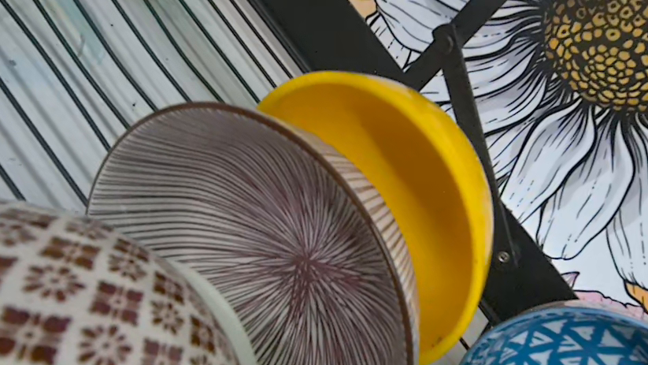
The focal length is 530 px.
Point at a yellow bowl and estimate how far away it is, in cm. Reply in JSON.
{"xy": [372, 117], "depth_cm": 18.1}
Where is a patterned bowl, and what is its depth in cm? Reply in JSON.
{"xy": [5, 351], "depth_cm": 6.6}
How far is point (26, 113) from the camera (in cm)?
21.8
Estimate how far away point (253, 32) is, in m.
0.33
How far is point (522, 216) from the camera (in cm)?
42.7
